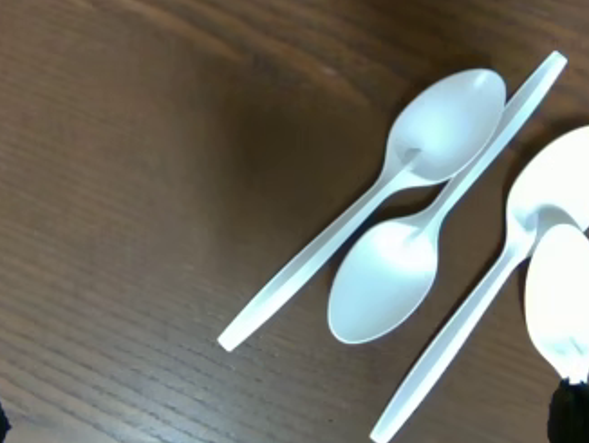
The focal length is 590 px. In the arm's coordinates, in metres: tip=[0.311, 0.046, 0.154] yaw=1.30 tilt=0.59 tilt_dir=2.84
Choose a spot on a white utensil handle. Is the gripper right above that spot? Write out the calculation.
White utensil handle: at (439, 353)
Going straight down, the gripper lands at: (256, 334)
Offset right in the picture ≈ 0.080 m
Offset up in the picture ≈ -0.007 m
Picture right, in the arm's axes = (cos(yaw), sin(yaw)) = (cos(1.30), sin(1.30)) = (0.267, 0.964)
Picture up, in the arm's axes = (-sin(yaw), cos(yaw)) = (-0.964, 0.267)
Move = offset right * picture right + offset up * picture up = 0.080 * (0.267, 0.964) + (-0.007) * (-0.964, 0.267) = (0.028, 0.075) m
Target = tip + move = (0.311, 0.046) + (0.028, 0.075) = (0.339, 0.121) m
Distance to move = sqrt(0.028^2 + 0.075^2) = 0.080 m
Lined up (within 0.02 m)? 0.080 >= 0.02, so no
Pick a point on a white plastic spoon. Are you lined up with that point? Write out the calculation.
White plastic spoon: at (568, 290)
Going straight down, the gripper lands at: (256, 334)
Offset right in the picture ≈ 0.133 m
Offset up in the picture ≈ 0.020 m
Picture right, in the arm's axes = (cos(yaw), sin(yaw)) = (cos(1.30), sin(1.30)) = (0.267, 0.964)
Picture up, in the arm's axes = (-sin(yaw), cos(yaw)) = (-0.964, 0.267)
Move = offset right * picture right + offset up * picture up = 0.133 * (0.267, 0.964) + 0.020 * (-0.964, 0.267) = (0.016, 0.134) m
Target = tip + move = (0.311, 0.046) + (0.016, 0.134) = (0.327, 0.180) m
Distance to move = sqrt(0.016^2 + 0.134^2) = 0.135 m
Lined up (within 0.02 m)? 0.135 >= 0.02, so no
